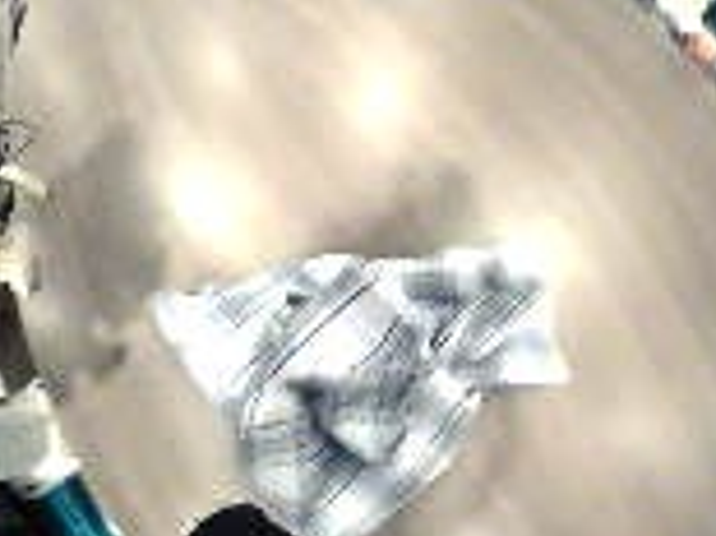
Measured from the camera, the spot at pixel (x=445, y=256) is 0.325 metres away.
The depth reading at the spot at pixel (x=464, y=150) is 0.376 metres.
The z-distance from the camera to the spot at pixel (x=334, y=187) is 0.360 metres.
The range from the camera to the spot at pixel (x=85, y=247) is 0.337 metres.
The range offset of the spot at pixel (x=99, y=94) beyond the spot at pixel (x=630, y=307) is 0.060 metres.
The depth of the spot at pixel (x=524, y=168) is 0.371 metres.
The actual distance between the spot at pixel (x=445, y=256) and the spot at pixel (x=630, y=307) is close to 0.232 metres.
